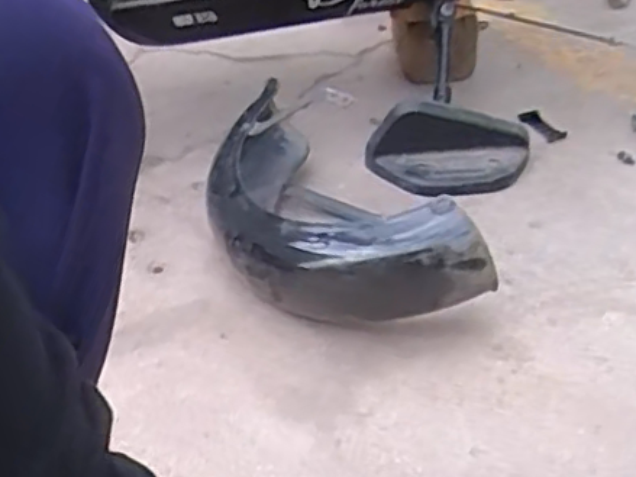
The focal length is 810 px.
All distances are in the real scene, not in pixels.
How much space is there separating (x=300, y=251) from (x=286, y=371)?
0.113 metres

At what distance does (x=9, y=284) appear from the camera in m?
0.246

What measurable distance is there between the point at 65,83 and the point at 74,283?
0.223 ft

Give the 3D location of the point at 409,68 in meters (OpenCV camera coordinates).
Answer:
(0.148, -0.275, 1.311)

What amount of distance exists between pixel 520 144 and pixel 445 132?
3.79 inches

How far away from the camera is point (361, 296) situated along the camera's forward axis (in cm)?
73.9

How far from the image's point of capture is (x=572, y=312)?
0.786 metres

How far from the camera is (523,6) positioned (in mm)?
1501

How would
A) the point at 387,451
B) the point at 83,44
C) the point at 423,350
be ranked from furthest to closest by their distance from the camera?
the point at 423,350
the point at 387,451
the point at 83,44

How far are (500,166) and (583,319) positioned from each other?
0.279 m

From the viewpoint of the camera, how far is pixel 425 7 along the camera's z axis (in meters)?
1.075

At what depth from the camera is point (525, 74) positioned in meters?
1.214

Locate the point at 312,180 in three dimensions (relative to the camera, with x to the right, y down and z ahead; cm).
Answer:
(-0.7, -7.3, 102.7)

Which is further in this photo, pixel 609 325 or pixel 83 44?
pixel 609 325

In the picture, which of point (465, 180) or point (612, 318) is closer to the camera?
point (612, 318)

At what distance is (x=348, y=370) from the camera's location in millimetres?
757

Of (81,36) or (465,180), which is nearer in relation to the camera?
(81,36)

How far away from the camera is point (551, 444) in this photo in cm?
66.6

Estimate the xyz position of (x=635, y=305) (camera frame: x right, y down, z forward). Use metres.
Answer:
(0.312, 0.065, 0.794)

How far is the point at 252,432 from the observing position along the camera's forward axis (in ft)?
2.295

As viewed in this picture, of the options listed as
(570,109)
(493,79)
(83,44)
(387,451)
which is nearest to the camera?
(83,44)

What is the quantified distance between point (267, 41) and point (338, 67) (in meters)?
0.130

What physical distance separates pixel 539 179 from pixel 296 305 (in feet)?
1.295
